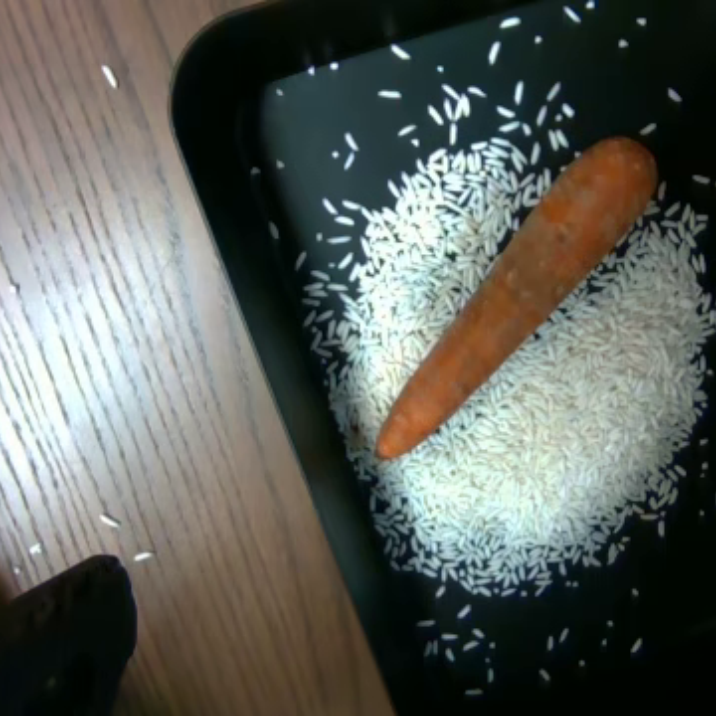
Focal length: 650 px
### How wide must the gripper open to fit around the carrot?
Somewhere near 2.2 cm.

### Determine the length of the carrot.
Looks like 12.9 cm.

### Give me the depth of the carrot.
Roughly 19.5 cm from the viewpoint.

